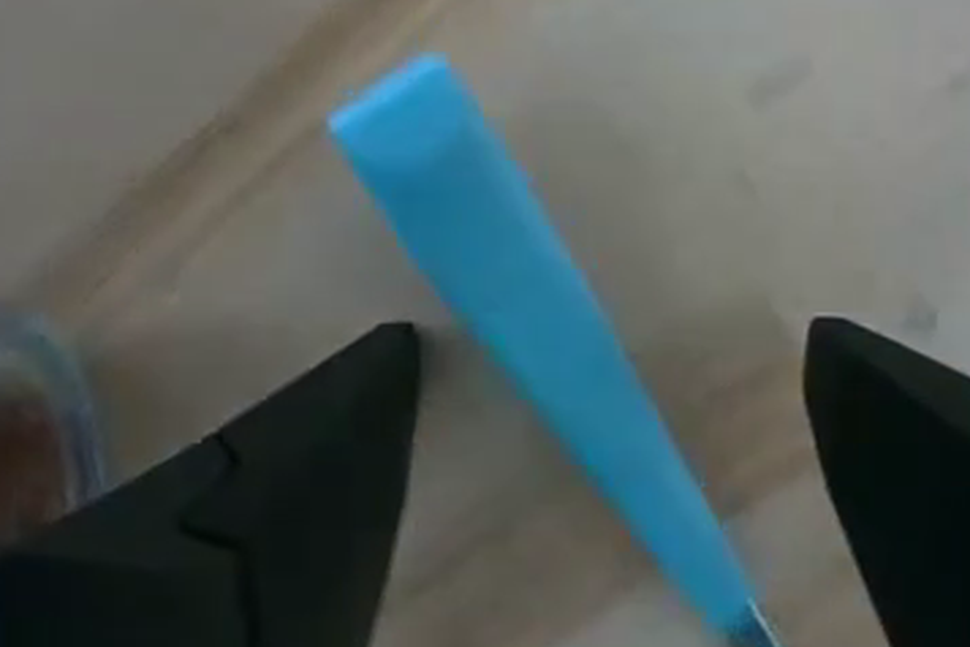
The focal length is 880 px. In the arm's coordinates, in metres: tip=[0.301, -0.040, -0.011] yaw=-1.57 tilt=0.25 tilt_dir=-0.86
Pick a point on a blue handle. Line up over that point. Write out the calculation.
Blue handle: at (514, 316)
Spot straight below the gripper: (616, 354)
Gap right in the image ≈ -0.014 m
Gap up in the image ≈ 0.008 m
Image right, in the arm's axes = (cos(yaw), sin(yaw)) = (cos(-1.57), sin(-1.57)) = (0.001, -1.000)
Image up, in the arm's axes = (-sin(yaw), cos(yaw)) = (1.000, 0.001)
Move = gap right × image right + gap up × image up = -0.014 × (0.001, -1.000) + 0.008 × (1.000, 0.001) = (0.008, 0.014) m
New position = tip + move = (0.301, -0.040) + (0.008, 0.014) = (0.309, -0.026) m
Distance to move = √(0.008² + 0.014²) = 0.016 m
Lined up to begin with (within 0.02 m)? 0.016 < 0.02, so yes
